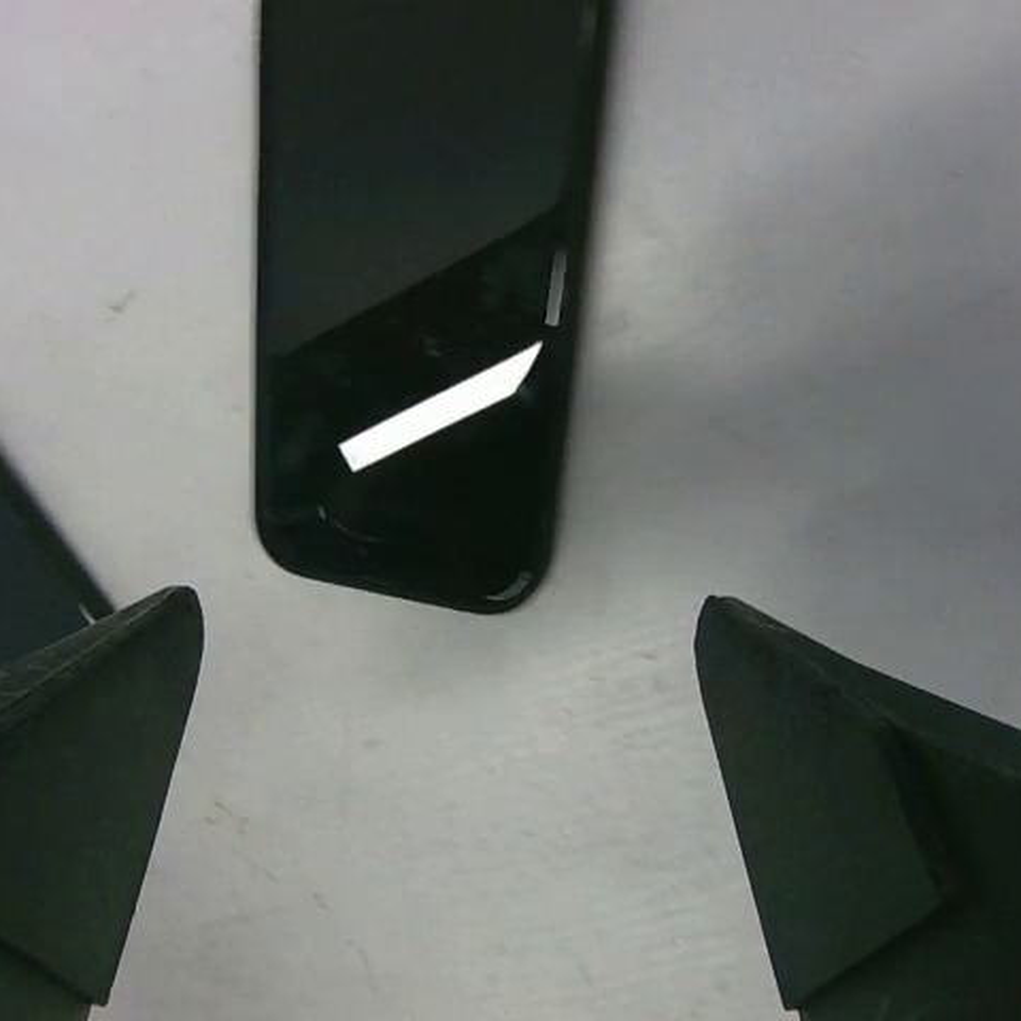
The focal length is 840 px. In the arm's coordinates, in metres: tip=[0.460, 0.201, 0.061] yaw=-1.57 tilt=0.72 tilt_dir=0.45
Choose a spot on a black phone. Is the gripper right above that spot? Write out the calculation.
Black phone: pixel (430, 139)
Going straight down, the gripper lands at: (521, 547)
Offset right in the picture ≈ -0.021 m
Offset up in the picture ≈ 0.087 m
Picture right, in the arm's axes = (cos(yaw), sin(yaw)) = (cos(-1.57), sin(-1.57)) = (0.001, -1.000)
Picture up, in the arm's axes = (-sin(yaw), cos(yaw)) = (1.000, 0.001)
Move = offset right × picture right + offset up × picture up = -0.021 × (0.001, -1.000) + 0.087 × (1.000, 0.001) = (0.087, 0.021) m
New position = tip + move = (0.460, 0.201) + (0.087, 0.021) = (0.547, 0.222) m
Length of the move = √(0.087² + 0.021²) = 0.089 m
Lined up (within 0.02 m)? 0.089 ≥ 0.02, so no
